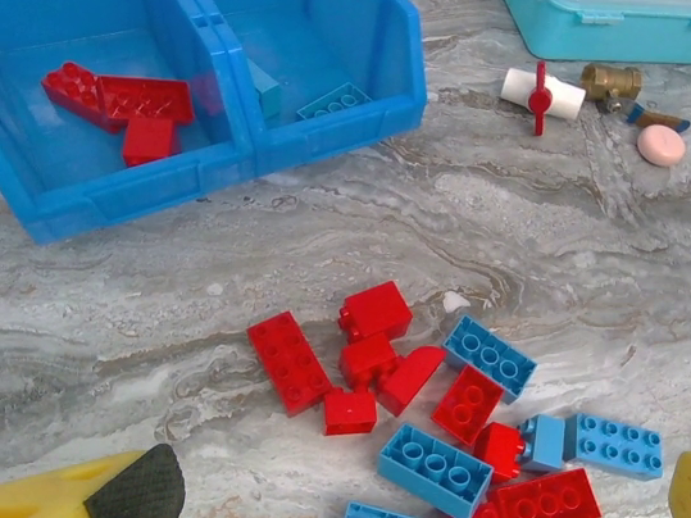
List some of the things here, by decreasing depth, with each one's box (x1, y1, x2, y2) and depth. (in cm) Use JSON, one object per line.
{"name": "pink round object", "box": [637, 124, 686, 167], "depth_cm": 51.4}
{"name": "red toy brick", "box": [42, 62, 122, 133], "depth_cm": 39.4}
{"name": "red toy brick", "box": [123, 117, 179, 167], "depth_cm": 37.3}
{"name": "red toy brick", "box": [338, 281, 413, 342], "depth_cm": 34.8}
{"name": "red toy brick", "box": [432, 365, 504, 446], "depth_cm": 34.7}
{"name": "red toy brick", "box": [247, 312, 332, 417], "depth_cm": 33.3}
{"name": "red toy brick", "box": [340, 333, 400, 390], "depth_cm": 32.7}
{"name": "red toy brick", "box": [378, 346, 446, 417], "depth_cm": 32.3}
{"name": "red toy brick", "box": [473, 422, 524, 483], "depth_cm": 31.8}
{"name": "red toy brick", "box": [324, 388, 377, 436], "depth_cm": 30.9}

